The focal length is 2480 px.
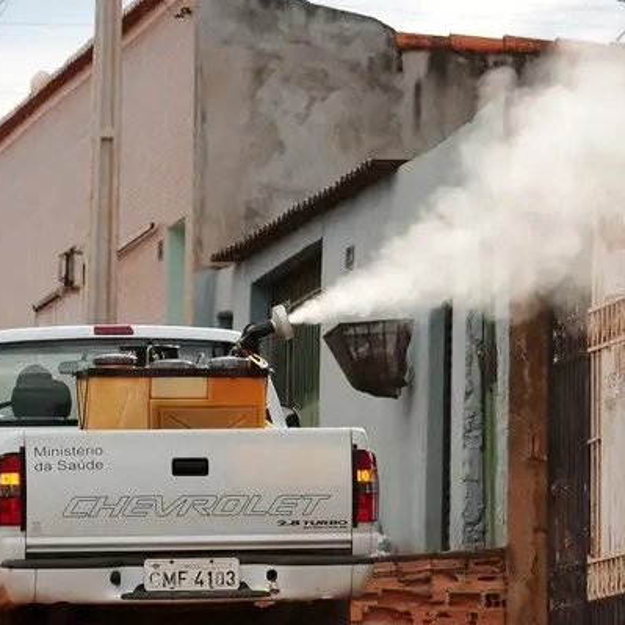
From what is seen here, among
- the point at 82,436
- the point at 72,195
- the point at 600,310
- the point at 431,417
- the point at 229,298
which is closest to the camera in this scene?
the point at 82,436

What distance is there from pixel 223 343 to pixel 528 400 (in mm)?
4541

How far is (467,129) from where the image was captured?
18.1 meters

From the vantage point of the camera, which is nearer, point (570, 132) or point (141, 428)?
point (141, 428)

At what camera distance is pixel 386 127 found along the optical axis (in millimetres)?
29239

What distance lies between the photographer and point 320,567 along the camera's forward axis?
434 inches

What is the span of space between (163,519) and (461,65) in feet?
63.2

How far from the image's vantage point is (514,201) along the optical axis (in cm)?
1716

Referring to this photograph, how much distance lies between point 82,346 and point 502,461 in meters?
5.42

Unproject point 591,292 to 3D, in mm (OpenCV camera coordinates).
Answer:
(1807, -132, 16095)

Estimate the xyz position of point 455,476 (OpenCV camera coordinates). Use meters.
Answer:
(1.07, 1.23, 18.53)

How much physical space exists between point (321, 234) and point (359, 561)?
12.0 meters

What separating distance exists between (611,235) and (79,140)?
19382mm

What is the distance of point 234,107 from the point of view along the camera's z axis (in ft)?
94.6

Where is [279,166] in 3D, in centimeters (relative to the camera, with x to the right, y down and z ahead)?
(-38, -169, 2878)

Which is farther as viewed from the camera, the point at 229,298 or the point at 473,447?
the point at 229,298

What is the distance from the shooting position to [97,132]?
22.4 m

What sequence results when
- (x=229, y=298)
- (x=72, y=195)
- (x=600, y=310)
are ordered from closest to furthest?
(x=600, y=310) → (x=229, y=298) → (x=72, y=195)

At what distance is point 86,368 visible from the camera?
11647mm

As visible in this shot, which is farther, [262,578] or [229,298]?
[229,298]

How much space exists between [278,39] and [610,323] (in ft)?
45.9

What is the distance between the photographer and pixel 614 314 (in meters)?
15.6

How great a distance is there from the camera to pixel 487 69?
2901cm
